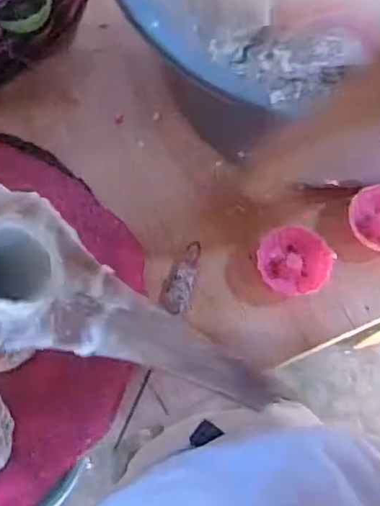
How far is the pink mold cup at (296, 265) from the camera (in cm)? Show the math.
Edge pixels: (256, 257), (336, 257)
True span ≈ 7.0 cm
Span in the image = 336 - 256 = 80 px
Focal length ≈ 550 px
Depth = focal length · true span / span in the image = 550 · 7.0 / 80 = 48.1 cm
